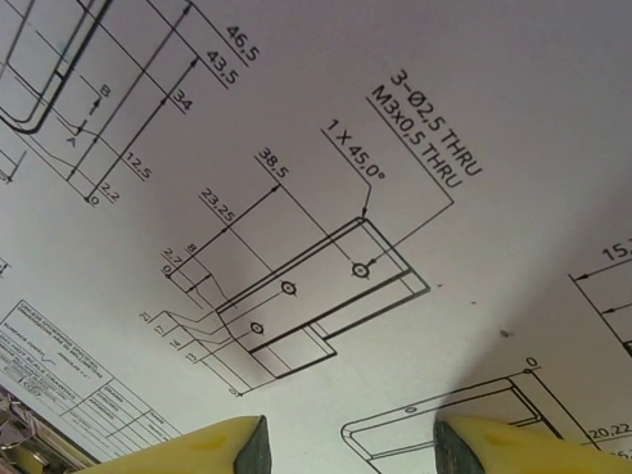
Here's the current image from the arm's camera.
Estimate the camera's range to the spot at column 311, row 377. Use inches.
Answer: 3.6
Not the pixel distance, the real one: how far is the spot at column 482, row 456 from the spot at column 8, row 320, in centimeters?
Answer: 11.0
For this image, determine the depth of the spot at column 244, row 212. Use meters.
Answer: 0.076
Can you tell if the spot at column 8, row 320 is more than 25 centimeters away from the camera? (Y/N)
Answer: N
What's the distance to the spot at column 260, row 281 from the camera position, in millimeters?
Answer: 84
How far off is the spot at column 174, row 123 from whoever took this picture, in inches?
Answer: 2.8
